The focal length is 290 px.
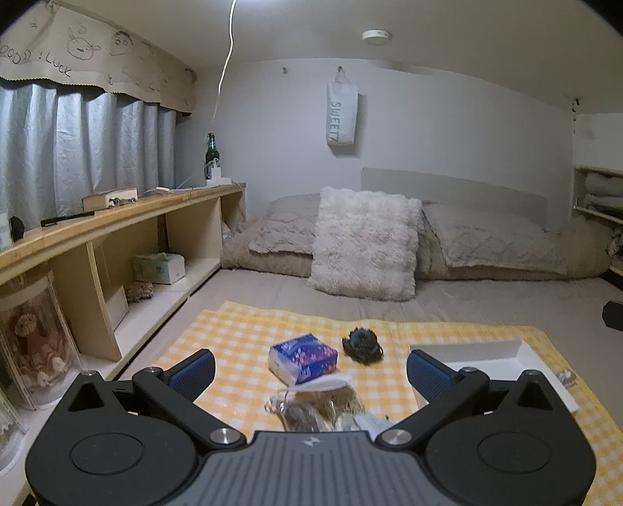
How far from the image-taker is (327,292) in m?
0.986

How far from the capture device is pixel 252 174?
4.441ft

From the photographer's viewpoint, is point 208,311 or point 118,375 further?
point 208,311

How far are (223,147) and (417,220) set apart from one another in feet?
3.271

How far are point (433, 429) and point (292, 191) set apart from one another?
1412 millimetres

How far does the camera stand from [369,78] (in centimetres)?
112.9

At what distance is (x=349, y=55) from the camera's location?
104.7cm

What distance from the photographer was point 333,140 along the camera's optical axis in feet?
3.909

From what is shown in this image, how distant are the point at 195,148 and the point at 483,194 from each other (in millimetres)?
1535

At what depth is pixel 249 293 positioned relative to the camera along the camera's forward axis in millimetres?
929

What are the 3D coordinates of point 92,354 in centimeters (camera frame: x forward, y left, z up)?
(48.5, 47.1, -15.0)

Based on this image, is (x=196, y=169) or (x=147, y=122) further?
(x=196, y=169)

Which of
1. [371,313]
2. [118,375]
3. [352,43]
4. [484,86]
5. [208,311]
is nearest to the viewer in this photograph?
[118,375]

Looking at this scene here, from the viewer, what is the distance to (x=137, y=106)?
80.8 centimetres

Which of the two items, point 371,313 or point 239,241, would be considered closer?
point 371,313

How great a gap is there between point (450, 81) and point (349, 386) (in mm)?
1497

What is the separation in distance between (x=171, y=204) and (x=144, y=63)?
710mm

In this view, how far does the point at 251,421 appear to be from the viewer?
43.9 cm

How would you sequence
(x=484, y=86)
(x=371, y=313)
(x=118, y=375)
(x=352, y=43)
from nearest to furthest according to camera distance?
1. (x=118, y=375)
2. (x=371, y=313)
3. (x=352, y=43)
4. (x=484, y=86)

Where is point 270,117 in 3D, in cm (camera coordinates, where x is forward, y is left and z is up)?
(123.8, 19.3, 81.1)

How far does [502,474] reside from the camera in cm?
4.0

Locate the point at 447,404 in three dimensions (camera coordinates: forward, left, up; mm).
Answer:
(72, -39, -35)

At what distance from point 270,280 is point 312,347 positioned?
20.29 inches
